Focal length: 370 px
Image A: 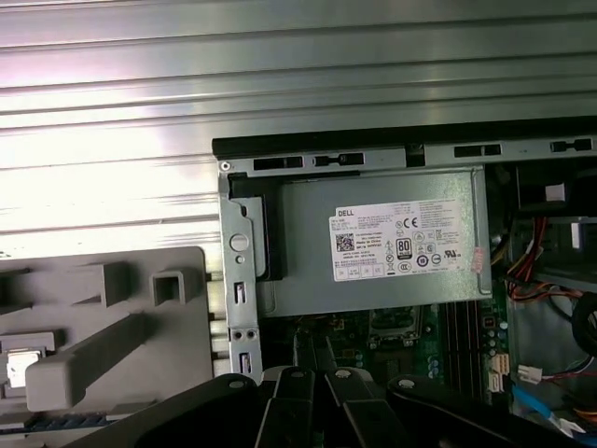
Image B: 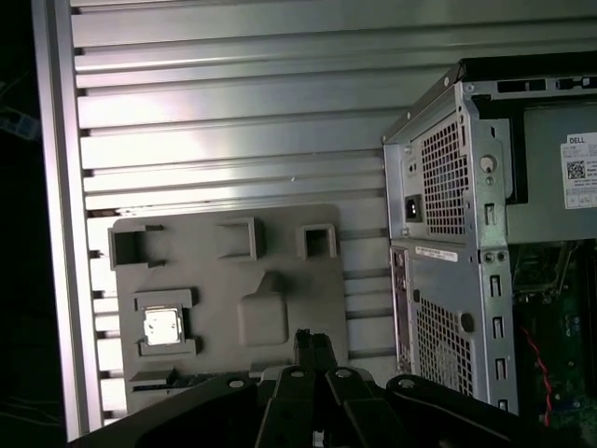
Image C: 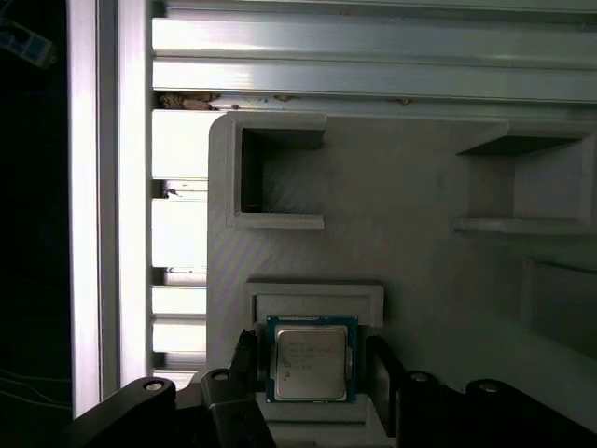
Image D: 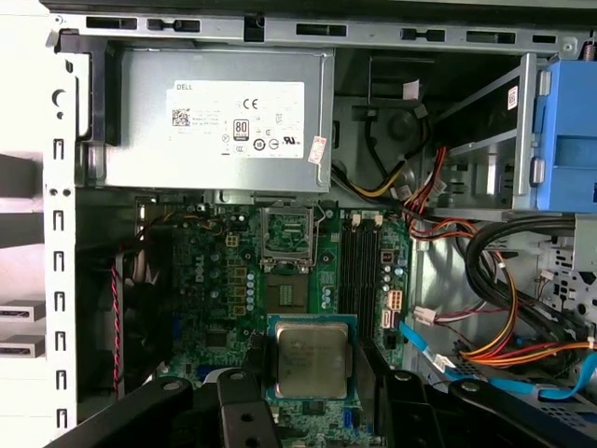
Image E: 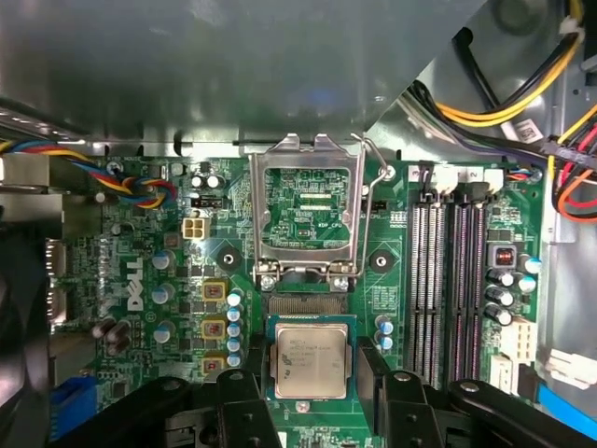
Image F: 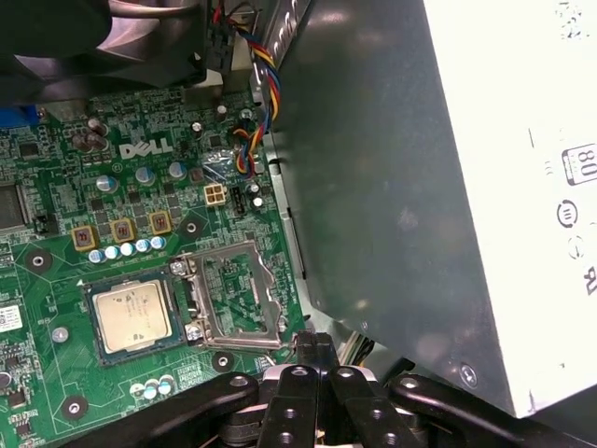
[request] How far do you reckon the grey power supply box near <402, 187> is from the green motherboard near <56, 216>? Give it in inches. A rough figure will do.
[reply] Approx. 7 inches.
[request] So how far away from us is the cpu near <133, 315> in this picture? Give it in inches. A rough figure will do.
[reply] Approx. 7 inches.
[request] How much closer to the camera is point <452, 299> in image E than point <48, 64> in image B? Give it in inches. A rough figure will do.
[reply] 7 inches.
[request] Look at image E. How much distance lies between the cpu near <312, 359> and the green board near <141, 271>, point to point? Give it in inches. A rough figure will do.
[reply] Approx. 4 inches.
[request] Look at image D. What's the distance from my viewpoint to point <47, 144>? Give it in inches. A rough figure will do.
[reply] Approx. 8 inches.
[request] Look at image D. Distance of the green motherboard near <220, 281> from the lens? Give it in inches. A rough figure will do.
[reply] Approx. 14 inches.
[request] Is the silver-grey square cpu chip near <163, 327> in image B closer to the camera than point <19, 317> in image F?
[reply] No.
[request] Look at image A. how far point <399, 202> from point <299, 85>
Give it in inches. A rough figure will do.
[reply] Approx. 8 inches.
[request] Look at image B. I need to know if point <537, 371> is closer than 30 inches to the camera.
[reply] Yes.
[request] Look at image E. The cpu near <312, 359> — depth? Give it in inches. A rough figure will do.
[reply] Approx. 6 inches.
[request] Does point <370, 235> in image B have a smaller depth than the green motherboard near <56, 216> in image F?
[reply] No.
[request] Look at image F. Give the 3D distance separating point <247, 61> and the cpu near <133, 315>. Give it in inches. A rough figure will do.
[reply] Approx. 6 inches.
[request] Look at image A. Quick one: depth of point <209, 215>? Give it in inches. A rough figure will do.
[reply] Approx. 15 inches.
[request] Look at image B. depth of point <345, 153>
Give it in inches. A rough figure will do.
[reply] Approx. 14 inches.
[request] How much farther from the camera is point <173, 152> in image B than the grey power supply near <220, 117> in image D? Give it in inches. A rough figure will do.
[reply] 6 inches.
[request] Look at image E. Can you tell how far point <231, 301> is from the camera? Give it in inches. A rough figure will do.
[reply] Approx. 7 inches.
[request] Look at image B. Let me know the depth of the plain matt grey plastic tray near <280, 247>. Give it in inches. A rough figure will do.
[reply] Approx. 14 inches.
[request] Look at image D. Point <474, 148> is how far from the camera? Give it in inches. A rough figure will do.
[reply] Approx. 11 inches.
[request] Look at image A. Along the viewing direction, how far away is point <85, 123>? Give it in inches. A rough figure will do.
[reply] Approx. 14 inches.
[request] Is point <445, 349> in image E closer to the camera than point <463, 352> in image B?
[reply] Yes.
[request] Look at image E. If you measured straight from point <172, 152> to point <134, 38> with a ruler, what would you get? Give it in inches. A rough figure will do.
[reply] Approx. 5 inches.
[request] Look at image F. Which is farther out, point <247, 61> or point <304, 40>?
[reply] Point <247, 61>.
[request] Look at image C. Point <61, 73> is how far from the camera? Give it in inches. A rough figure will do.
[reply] Approx. 38 inches.
